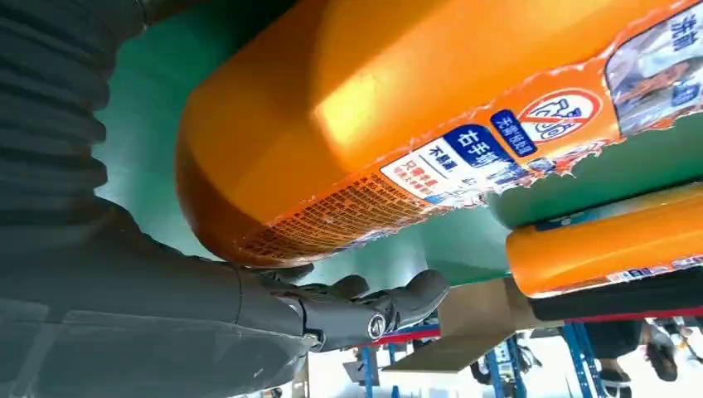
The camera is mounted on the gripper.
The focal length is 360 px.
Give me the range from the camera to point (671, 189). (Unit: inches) 12.1in
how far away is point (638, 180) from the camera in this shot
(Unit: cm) 29.9cm
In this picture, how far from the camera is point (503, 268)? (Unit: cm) 62.7cm
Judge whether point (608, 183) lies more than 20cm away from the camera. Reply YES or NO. YES
